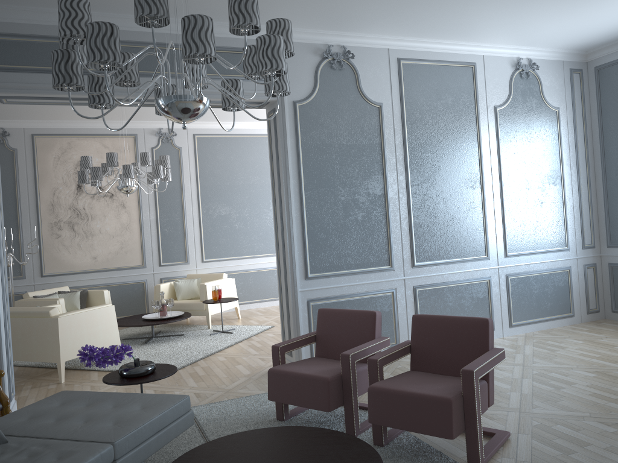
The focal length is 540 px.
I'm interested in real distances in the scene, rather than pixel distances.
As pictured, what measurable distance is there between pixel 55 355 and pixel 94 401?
2096 mm

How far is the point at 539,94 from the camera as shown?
17.3 ft

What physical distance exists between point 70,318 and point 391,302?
277cm

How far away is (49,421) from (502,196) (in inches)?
163

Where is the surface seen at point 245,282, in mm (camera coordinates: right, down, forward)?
(-925, 885, 7845)

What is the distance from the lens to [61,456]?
2042mm

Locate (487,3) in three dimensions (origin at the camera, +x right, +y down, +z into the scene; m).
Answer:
(1.34, -1.64, 4.01)

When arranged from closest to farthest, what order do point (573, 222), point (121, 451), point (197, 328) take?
1. point (121, 451)
2. point (573, 222)
3. point (197, 328)

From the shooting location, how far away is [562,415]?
3.05m

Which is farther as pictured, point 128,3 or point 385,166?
point 385,166

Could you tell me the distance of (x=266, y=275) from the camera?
7966 millimetres

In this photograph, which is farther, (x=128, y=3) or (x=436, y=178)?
(x=436, y=178)

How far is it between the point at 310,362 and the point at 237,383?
3.59 ft

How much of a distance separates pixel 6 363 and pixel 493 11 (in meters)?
4.36

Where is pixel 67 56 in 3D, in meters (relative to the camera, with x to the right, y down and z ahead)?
(-0.94, -0.64, 2.08)

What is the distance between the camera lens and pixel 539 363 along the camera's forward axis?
13.5ft

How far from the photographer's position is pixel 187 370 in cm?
460

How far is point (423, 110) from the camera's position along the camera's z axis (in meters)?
4.76

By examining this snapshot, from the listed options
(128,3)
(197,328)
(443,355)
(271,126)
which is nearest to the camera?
(443,355)

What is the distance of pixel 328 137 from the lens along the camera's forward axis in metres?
4.40

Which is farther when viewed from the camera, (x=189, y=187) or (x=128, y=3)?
(x=189, y=187)

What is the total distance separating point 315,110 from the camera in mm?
4370

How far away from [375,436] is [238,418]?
97 centimetres
